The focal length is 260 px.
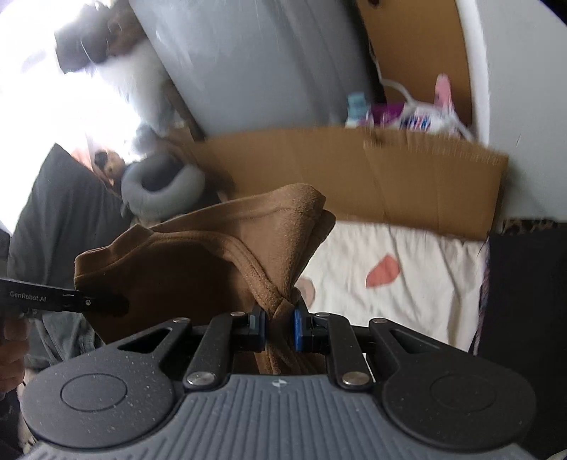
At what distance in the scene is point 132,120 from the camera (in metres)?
0.708

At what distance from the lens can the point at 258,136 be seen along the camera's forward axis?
0.602 metres

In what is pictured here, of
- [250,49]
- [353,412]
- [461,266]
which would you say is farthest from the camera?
[250,49]

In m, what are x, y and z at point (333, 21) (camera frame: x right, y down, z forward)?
(0.119, -0.516, 0.448)

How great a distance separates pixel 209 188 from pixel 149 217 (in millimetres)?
219

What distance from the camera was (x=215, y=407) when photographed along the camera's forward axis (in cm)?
4.6

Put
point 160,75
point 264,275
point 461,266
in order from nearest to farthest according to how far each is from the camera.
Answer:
point 264,275, point 461,266, point 160,75

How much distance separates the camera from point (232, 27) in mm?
413

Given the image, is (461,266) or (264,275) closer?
(264,275)

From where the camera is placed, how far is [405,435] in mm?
37

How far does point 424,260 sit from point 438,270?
3.6 cm

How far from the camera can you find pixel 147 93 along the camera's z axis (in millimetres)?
631

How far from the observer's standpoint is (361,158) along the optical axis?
459mm

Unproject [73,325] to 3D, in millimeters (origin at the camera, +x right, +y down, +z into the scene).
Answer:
(-626, 251, 582)

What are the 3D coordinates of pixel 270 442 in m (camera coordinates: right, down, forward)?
(-0.002, 0.037, 0.038)

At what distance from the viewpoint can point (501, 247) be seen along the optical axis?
0.944ft

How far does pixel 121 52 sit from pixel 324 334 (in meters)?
0.917

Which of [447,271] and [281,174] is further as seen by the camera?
[281,174]

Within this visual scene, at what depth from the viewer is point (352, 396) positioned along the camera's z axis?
50 mm

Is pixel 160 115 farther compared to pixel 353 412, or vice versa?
pixel 160 115

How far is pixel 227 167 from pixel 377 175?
19.49 inches

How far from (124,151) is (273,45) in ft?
2.282

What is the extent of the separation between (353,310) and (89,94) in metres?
1.061
